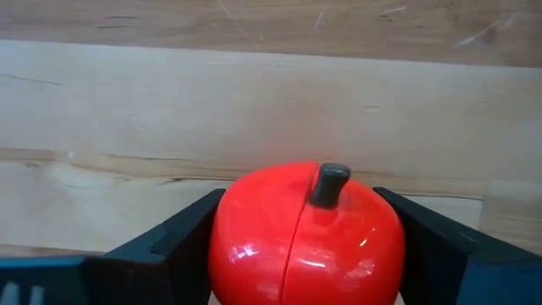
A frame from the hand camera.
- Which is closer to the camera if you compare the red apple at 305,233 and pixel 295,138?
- the red apple at 305,233
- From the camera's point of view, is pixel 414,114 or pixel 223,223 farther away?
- pixel 414,114
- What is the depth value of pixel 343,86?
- approx. 10.9 cm
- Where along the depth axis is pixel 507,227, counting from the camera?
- approx. 11.4 cm
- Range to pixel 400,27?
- approx. 10.5 cm
